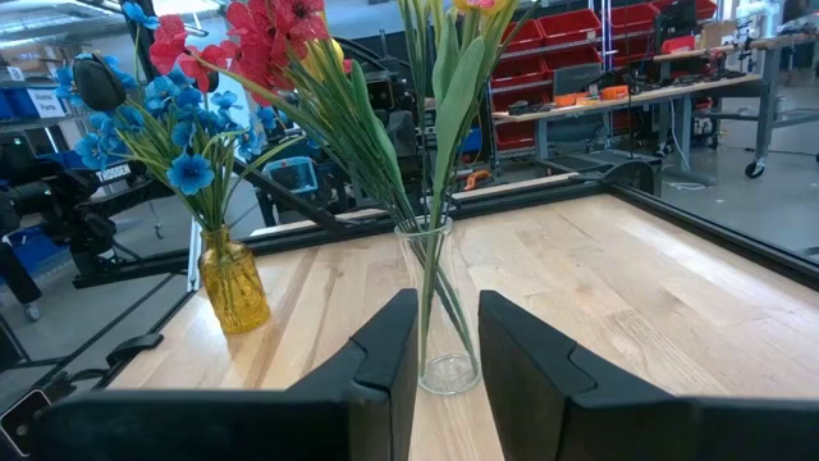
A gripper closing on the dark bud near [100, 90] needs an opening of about 34 millimeters.
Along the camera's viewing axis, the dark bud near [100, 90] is 355 millimeters out.
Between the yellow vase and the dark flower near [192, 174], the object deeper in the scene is the yellow vase.
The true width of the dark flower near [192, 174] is 36 millimeters.
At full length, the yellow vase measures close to 127 millimeters.
